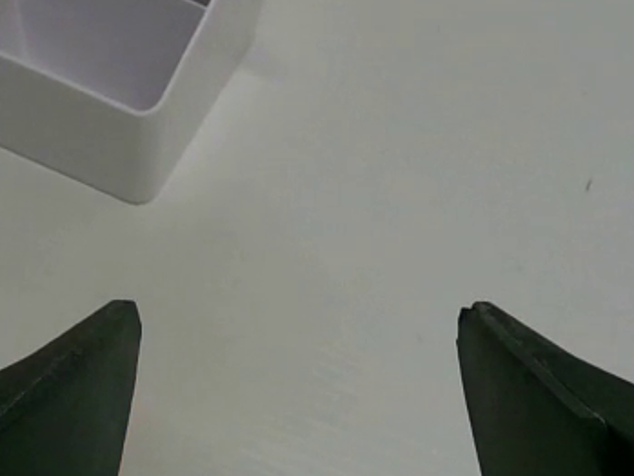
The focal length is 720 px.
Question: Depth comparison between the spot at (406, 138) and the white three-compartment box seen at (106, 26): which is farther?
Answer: the spot at (406, 138)

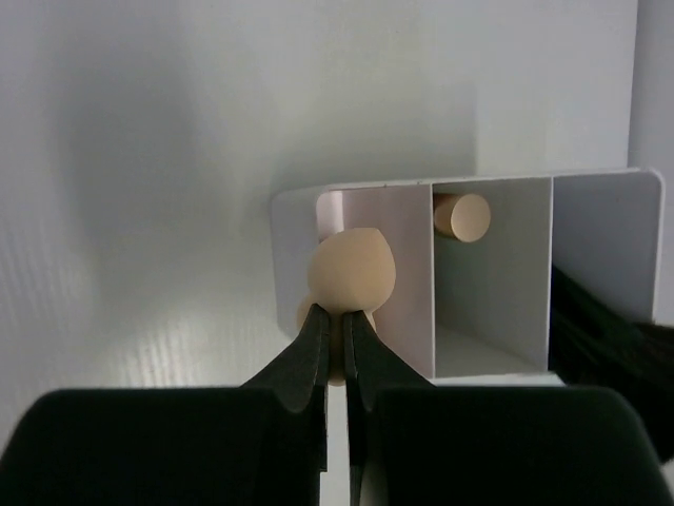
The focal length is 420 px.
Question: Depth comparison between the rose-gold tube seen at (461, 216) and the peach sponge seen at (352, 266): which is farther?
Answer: the rose-gold tube

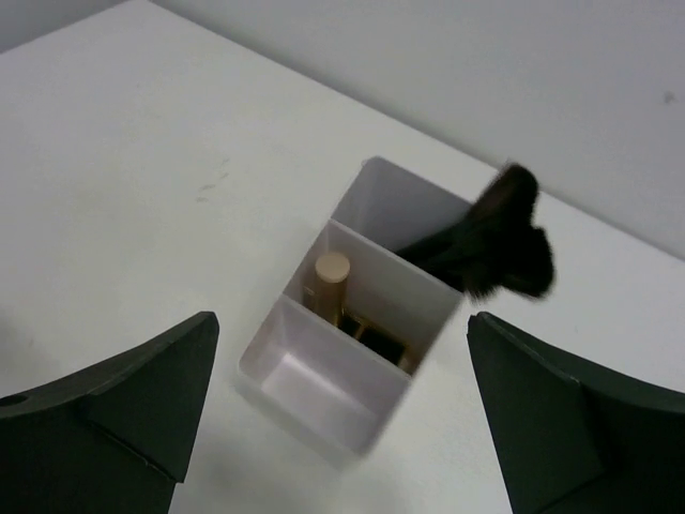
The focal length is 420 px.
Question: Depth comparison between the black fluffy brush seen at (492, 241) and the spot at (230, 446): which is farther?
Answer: the spot at (230, 446)

